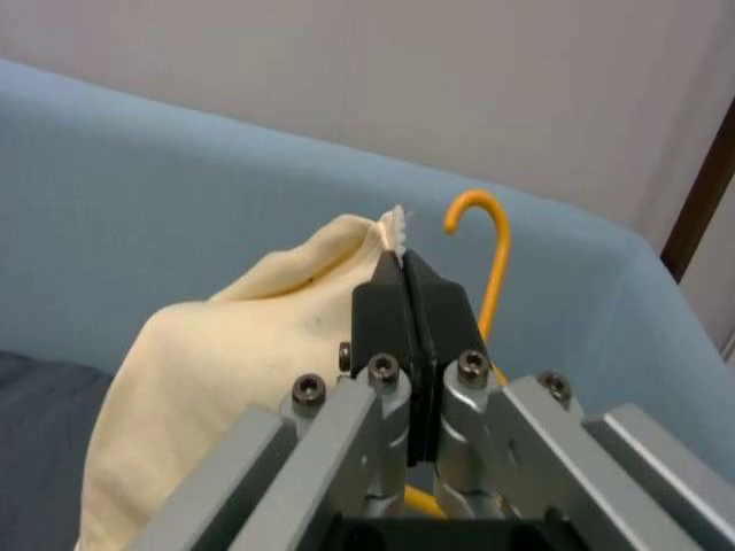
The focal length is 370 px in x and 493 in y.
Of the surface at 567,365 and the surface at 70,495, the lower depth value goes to the surface at 70,495.
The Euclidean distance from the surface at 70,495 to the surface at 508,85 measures 89.3 cm.
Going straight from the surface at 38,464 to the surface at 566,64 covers 102.8 cm.
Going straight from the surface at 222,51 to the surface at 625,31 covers 78.0 cm.
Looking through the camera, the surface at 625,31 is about 72.3 cm away.
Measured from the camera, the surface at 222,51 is 69.5 cm away.
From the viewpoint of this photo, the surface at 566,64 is 73.9 cm away.
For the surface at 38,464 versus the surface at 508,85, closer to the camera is the surface at 38,464.
